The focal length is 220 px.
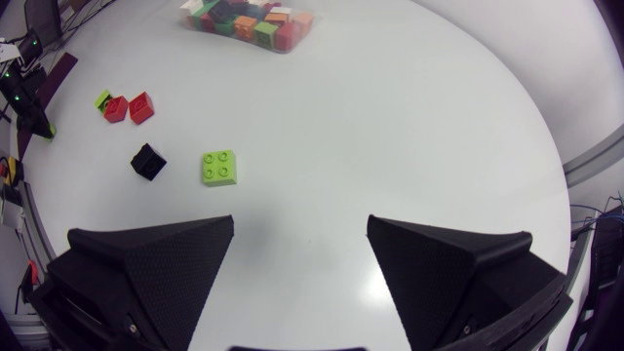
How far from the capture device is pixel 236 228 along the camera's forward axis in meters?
0.21

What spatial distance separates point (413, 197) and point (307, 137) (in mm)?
139

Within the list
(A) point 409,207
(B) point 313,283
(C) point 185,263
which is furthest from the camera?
(A) point 409,207

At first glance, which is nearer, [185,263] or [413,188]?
[185,263]

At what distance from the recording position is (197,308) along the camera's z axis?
0.06 metres

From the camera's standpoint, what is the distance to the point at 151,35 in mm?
316

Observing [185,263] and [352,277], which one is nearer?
[185,263]

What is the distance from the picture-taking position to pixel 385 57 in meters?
0.30

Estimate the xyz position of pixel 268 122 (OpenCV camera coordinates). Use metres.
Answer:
(-0.040, -0.048, 0.251)

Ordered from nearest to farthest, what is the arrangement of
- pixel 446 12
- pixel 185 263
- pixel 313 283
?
1. pixel 185 263
2. pixel 313 283
3. pixel 446 12

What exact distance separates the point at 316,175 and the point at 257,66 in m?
0.17

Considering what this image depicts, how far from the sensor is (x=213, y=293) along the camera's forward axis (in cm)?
18.2

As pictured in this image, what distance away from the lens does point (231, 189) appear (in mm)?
222

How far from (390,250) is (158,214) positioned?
235 millimetres

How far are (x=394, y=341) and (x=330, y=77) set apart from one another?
1.101 ft

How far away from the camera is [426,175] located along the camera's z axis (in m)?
0.24

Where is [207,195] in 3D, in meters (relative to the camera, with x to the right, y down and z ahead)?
(-0.102, 0.033, 0.218)

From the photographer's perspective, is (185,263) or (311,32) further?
(311,32)

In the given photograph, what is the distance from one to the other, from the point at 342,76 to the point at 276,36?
10.6cm

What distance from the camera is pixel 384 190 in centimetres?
22.9

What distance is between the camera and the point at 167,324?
0.146 ft

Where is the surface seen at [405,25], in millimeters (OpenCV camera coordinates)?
(205, -280, 350)

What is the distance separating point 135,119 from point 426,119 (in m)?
0.40
